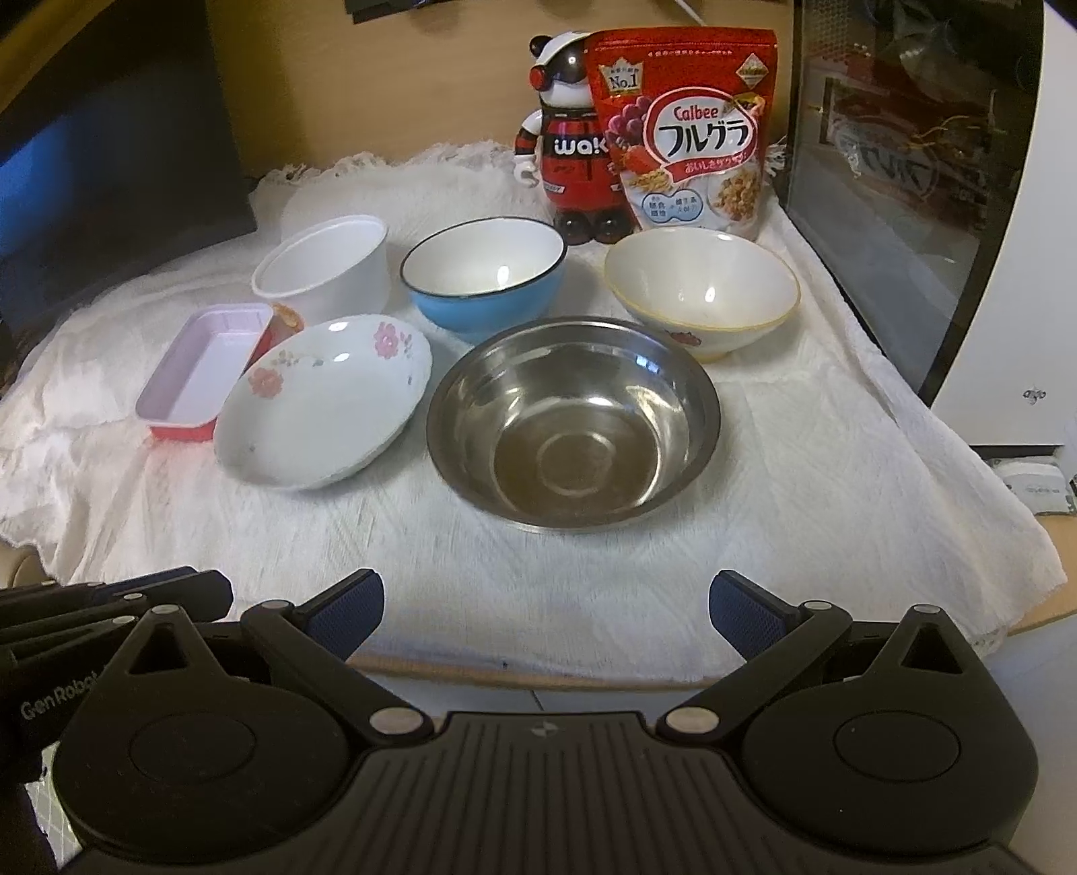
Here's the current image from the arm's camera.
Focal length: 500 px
To pick up the metal bowl, how wide is it across? -> roughly 17.0 centimetres
How far from the camera would you say the metal bowl is? -> roughly 34.6 centimetres
what depth is the flower plate at -> roughly 38.8 centimetres
